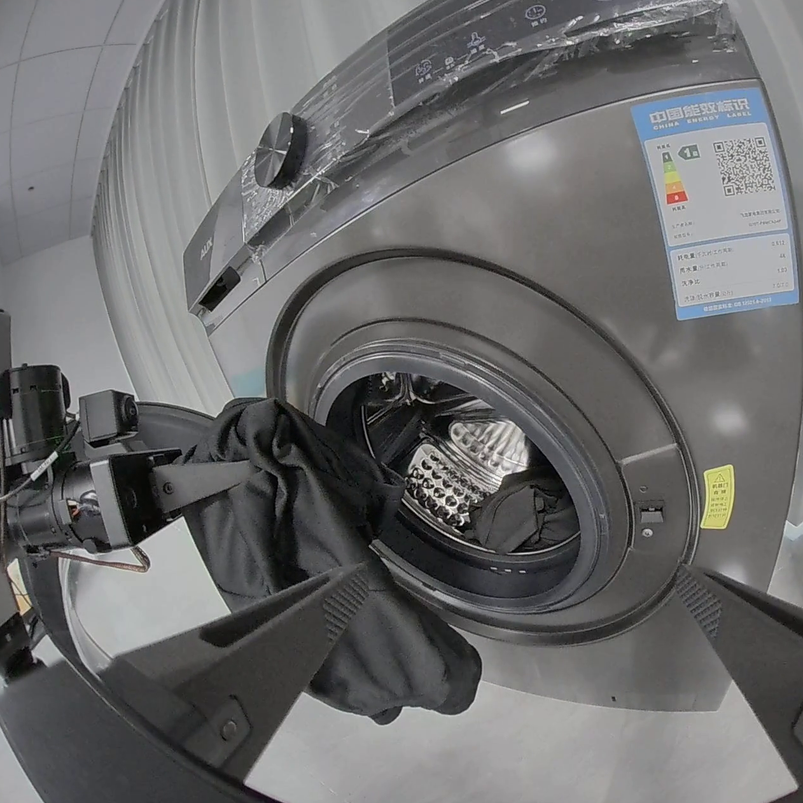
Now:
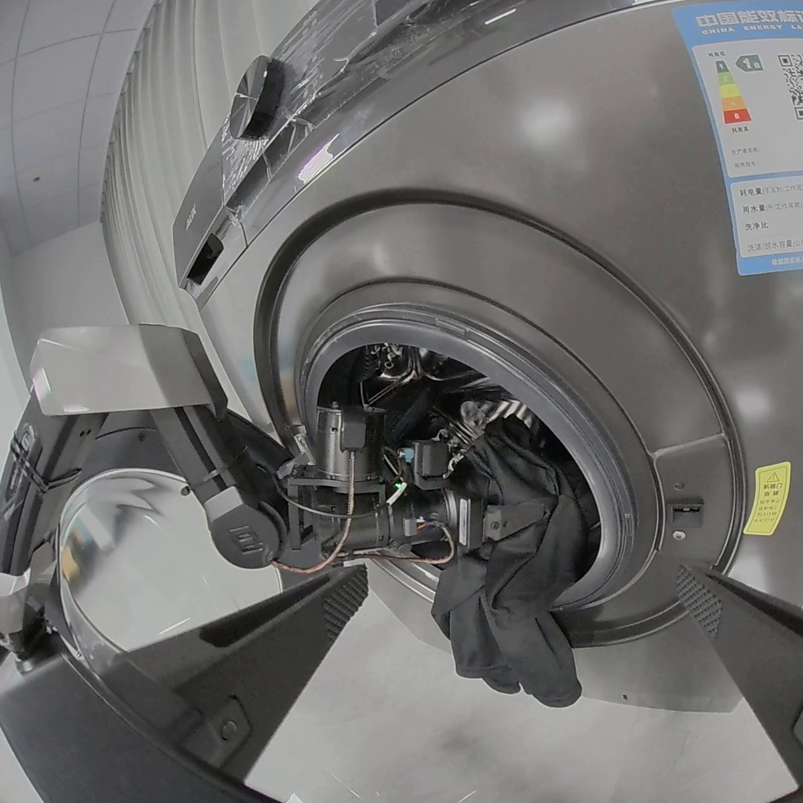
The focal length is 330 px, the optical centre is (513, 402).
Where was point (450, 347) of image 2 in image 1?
[451, 376]
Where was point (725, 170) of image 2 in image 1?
[666, 240]
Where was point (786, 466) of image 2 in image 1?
[729, 468]
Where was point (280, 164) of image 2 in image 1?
[302, 214]
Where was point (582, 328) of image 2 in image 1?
[558, 361]
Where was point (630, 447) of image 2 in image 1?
[601, 457]
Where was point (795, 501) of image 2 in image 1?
[741, 498]
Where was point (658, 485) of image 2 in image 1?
[626, 489]
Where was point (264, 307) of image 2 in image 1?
[278, 337]
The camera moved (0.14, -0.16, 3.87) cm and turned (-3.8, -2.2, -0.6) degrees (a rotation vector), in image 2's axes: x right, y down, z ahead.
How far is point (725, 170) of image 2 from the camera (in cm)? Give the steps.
In image 1: (666, 240)
Lens distortion: too large to triangulate
Depth: about 9.3 cm
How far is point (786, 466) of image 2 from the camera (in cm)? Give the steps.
In image 1: (729, 468)
Lens distortion: too large to triangulate
Depth: about 13.7 cm
